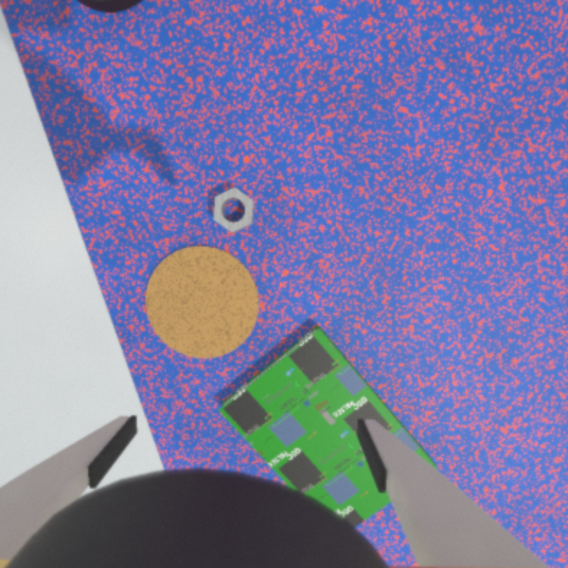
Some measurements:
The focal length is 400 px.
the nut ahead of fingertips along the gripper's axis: 0.23 m.
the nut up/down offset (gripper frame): Up by 0.09 m.
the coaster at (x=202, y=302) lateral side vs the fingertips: Left.
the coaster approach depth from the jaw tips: 0.24 m.
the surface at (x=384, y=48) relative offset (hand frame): Right by 0.09 m, then up by 0.21 m, then forward by 0.24 m.
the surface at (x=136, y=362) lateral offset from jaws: Left by 0.13 m.
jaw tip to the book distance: 0.25 m.
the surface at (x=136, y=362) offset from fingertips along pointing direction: 0.25 m.
